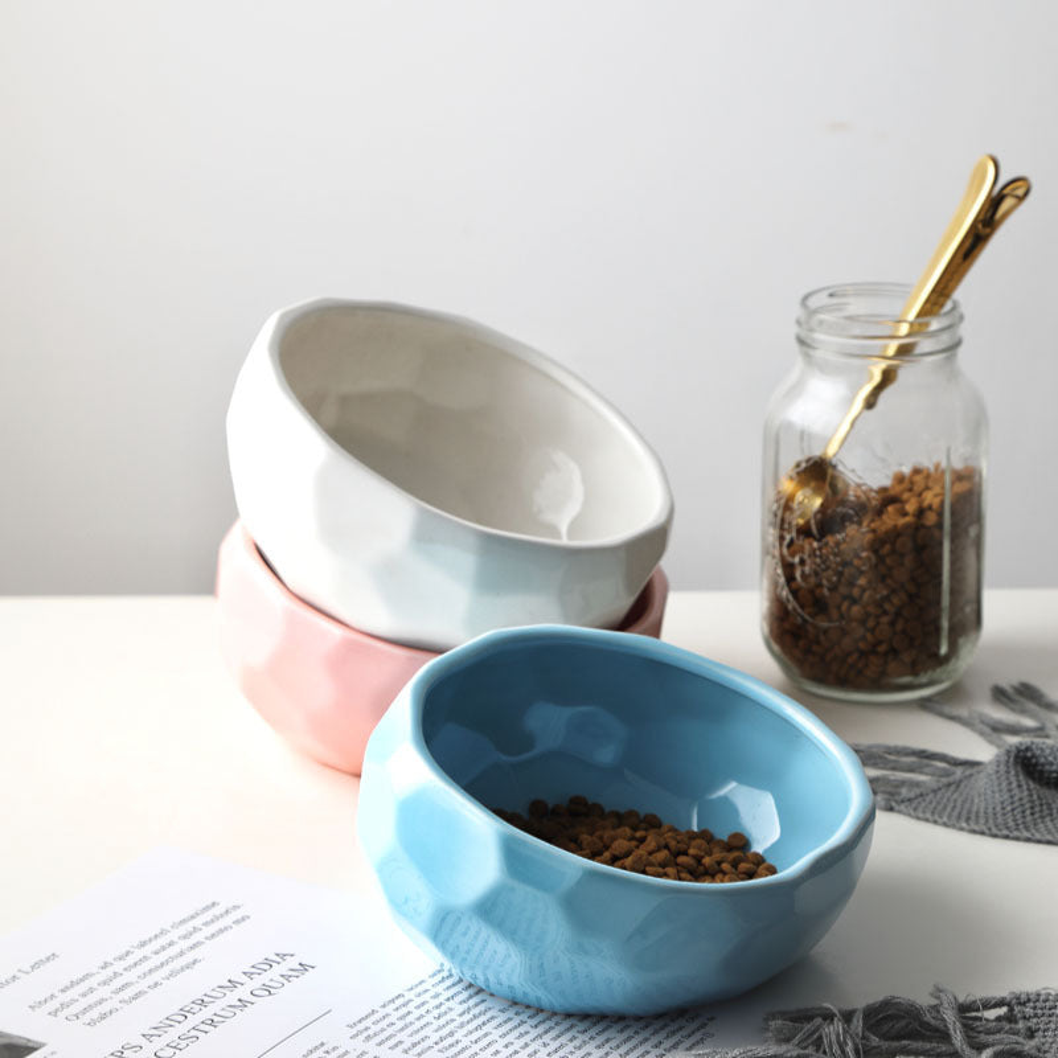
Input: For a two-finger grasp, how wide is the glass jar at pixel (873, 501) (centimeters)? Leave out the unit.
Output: 7.8
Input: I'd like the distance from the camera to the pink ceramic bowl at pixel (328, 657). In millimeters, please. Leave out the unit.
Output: 742
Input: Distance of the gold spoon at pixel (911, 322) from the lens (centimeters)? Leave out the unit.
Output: 80.9
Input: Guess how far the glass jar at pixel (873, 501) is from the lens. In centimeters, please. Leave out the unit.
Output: 81.4
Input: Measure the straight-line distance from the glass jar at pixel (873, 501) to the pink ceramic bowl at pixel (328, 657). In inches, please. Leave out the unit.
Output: 8.2
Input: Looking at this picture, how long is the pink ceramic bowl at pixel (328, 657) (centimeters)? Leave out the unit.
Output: 14.5
